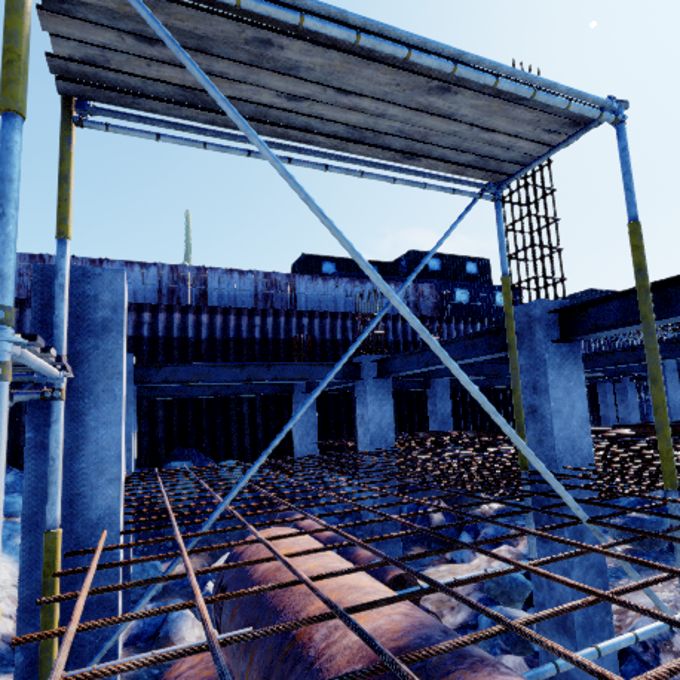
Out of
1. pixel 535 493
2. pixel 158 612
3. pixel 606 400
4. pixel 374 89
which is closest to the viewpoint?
pixel 158 612

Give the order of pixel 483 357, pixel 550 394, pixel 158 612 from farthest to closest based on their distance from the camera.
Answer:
pixel 483 357 > pixel 550 394 > pixel 158 612

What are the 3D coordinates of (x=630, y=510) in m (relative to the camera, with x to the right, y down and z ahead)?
(1.97, 1.15, 3.06)

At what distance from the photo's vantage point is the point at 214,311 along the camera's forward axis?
61.7ft

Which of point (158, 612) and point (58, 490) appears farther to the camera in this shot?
point (58, 490)

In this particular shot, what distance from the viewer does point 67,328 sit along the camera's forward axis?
146 inches

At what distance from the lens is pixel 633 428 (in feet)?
37.5

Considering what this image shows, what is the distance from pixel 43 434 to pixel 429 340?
112 inches

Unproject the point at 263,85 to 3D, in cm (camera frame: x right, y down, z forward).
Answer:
(-54, -186, 354)

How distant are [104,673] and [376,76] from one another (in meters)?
3.62

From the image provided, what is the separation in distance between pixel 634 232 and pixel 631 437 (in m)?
6.66

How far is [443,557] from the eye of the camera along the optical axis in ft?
37.7

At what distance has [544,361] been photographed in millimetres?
5443

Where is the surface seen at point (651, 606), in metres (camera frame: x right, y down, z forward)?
(4.55, 3.89, 6.57)

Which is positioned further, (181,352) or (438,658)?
(181,352)

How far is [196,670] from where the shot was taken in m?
4.55

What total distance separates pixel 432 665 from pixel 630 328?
398cm

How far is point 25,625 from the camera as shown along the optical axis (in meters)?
3.32

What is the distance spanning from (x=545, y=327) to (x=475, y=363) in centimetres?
609

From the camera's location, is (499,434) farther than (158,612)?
Yes

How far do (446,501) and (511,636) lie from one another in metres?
7.92

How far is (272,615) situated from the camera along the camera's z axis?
3.38 m

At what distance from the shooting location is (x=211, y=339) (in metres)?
18.7
